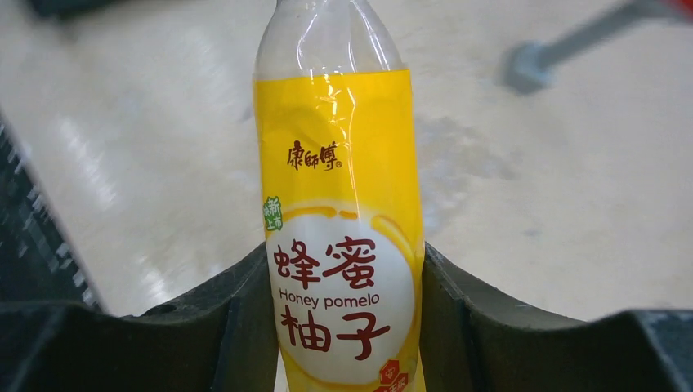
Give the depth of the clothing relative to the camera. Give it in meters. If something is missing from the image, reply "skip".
skip
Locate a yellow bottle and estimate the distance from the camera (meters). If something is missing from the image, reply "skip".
column 340, row 203, 0.096 meters
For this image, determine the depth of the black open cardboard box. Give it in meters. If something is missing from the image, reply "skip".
skip
